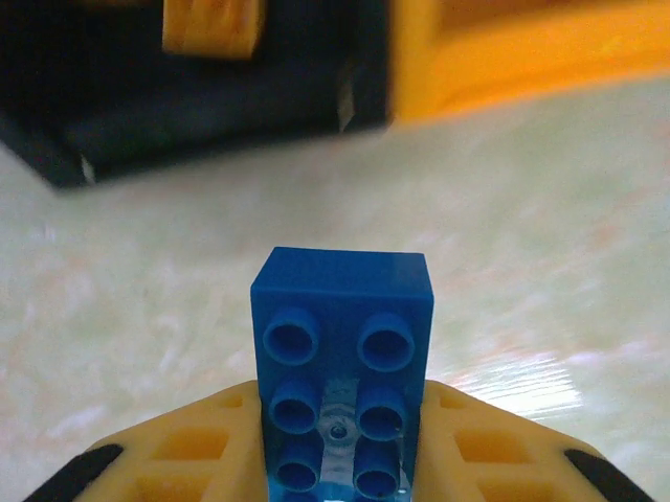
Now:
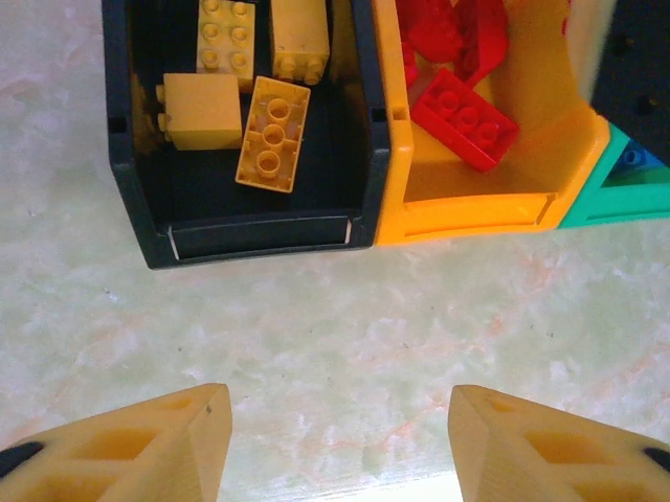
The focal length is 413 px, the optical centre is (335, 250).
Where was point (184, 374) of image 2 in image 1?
[158, 324]
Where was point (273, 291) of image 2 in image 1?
[258, 207]
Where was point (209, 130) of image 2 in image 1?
out of view
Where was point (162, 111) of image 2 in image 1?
out of view
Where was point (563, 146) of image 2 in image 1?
out of view
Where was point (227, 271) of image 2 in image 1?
[191, 184]
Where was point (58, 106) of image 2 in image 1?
out of view
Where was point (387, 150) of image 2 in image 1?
out of view
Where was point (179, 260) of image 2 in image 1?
[95, 177]
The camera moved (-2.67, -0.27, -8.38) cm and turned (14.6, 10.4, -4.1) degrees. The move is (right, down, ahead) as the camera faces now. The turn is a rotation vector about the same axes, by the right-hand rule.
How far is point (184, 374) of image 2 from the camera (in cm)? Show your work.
In image 1: (158, 324)
Lens distortion: small
Corrected for the turn = (158, 324) rotated by (-14.6, -10.4, 4.1) degrees = (29, 437)
Parallax in x = 29 - 184 = -155 px
Pixels from centre = 29 - 335 = -306 px
Depth = (focal length * move right - pixels from centre * move ahead) / parallax = (413 * (-2.67) - (-306) * (-8.38)) / (-155) = (-1102.71 - 2564.28) / (-155) = -3666.99 / (-155) = 23.7 cm
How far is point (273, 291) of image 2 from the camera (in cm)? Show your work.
In image 1: (258, 207)
Lens distortion: small
Corrected for the turn = (258, 207) rotated by (-14.6, -10.4, 4.1) degrees = (176, 305)
Parallax in x = 176 - 273 = -97 px
Pixels from centre = 176 - 335 = -159 px
Depth = (focal length * move right - pixels from centre * move ahead) / parallax = (413 * (-2.67) - (-159) * (-8.38)) / (-97) = (-1102.71 - 1332.42) / (-97) = -2435.13 / (-97) = 25.1 cm
